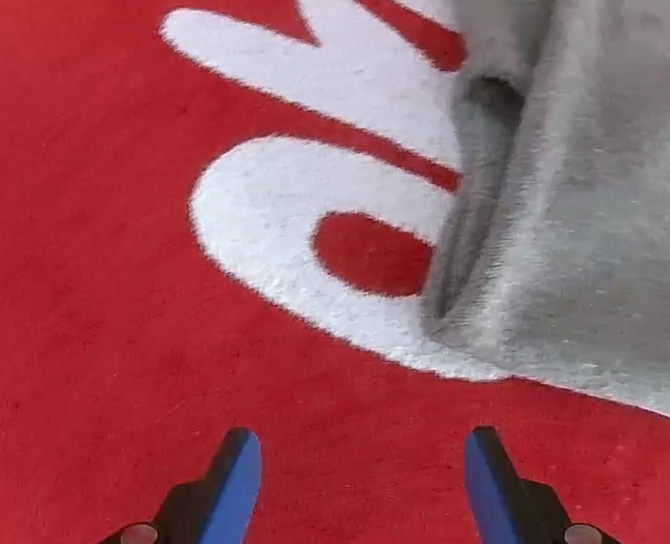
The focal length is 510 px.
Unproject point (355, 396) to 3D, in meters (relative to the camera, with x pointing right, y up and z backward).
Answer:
(0.006, -0.038, -0.153)

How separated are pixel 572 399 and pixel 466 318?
59 mm

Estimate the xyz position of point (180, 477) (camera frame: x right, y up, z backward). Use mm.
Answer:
(-48, -62, -141)

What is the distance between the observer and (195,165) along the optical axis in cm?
16.1

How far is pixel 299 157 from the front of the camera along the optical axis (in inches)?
6.54

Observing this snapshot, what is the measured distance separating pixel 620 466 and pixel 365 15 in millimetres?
206

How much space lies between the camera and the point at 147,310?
0.150m

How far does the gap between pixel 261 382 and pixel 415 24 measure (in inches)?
5.91

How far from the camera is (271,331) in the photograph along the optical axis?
15.3 centimetres

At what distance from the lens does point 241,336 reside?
15.2 cm

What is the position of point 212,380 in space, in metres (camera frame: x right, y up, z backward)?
(-0.037, -0.032, -0.148)

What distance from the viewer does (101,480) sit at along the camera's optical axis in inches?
5.41

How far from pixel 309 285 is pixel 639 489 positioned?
0.155 m

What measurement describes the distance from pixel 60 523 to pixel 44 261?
86mm

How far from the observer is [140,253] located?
0.153 metres

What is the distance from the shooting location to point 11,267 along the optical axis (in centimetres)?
14.6

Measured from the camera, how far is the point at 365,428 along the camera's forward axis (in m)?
0.152

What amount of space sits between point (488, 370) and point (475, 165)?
2.77 inches
